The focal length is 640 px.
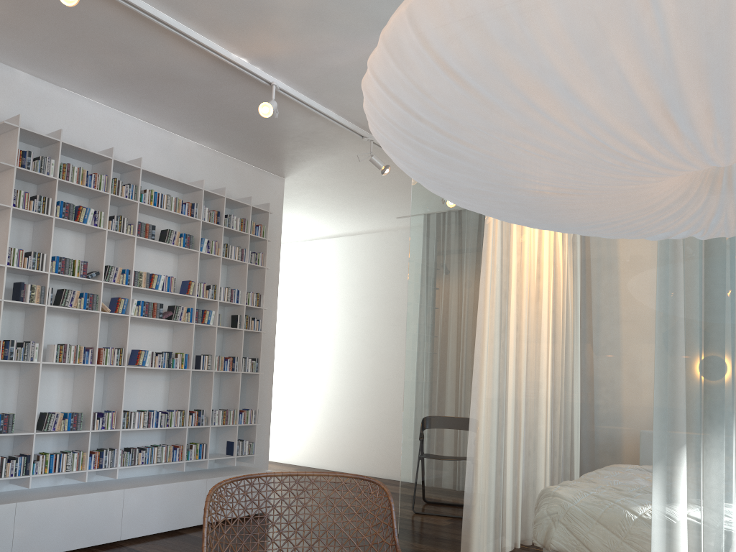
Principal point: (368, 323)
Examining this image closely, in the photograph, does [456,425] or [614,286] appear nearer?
[614,286]

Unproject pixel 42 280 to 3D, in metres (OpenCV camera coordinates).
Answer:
(-1.88, -0.25, 3.68)

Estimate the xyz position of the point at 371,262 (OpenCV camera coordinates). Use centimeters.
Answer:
(5, -70, 731)

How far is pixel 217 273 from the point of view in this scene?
185 inches

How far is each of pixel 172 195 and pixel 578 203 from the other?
3827 millimetres

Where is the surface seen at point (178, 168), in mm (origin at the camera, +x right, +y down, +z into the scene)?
(-1394, -1142, 4677)

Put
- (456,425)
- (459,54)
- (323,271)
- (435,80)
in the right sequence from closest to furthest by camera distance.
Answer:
(459,54)
(435,80)
(456,425)
(323,271)

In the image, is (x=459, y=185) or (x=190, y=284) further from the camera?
(x=190, y=284)

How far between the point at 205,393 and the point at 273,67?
2.32 meters

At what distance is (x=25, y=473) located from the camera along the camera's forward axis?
3549mm

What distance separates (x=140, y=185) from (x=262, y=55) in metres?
1.27

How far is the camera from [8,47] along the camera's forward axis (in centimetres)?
349

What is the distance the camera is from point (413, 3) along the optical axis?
0.94 metres

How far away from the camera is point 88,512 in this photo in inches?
145

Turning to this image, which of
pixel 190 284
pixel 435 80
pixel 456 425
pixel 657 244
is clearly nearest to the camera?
pixel 435 80

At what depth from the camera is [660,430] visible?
2.35 meters

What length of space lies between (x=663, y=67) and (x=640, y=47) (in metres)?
0.04

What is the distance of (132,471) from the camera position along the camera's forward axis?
4.33 m

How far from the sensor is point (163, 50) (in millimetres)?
3454

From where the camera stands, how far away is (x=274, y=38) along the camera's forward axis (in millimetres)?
3277

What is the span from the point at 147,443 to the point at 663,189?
12.9ft

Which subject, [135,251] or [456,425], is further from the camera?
[135,251]

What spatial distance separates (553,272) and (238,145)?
119 inches
